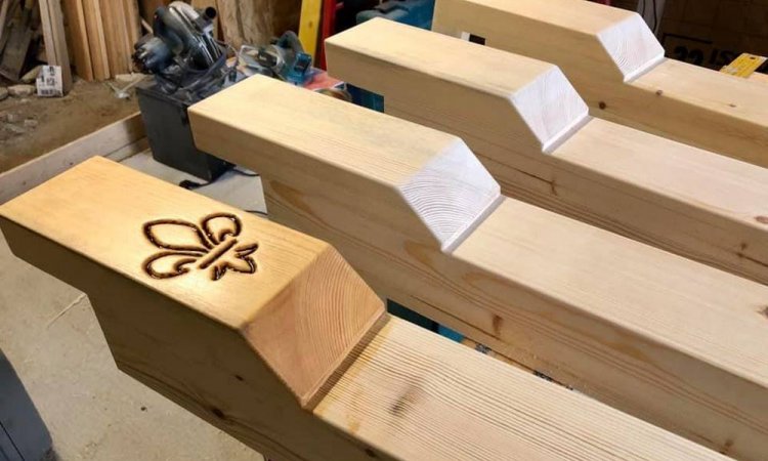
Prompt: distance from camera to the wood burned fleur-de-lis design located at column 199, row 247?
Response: Roughly 0.82 m from the viewpoint.

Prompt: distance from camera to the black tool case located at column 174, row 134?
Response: Roughly 2.45 m from the viewpoint.

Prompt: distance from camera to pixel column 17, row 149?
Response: Roughly 2.57 m from the viewpoint.

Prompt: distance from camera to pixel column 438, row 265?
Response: Roughly 0.84 m from the viewpoint.

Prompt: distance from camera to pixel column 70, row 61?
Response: Roughly 3.06 m from the viewpoint.

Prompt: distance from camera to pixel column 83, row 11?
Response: Roughly 2.87 m from the viewpoint.

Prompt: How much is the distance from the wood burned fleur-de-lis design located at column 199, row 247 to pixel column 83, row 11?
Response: I get 2.32 m.

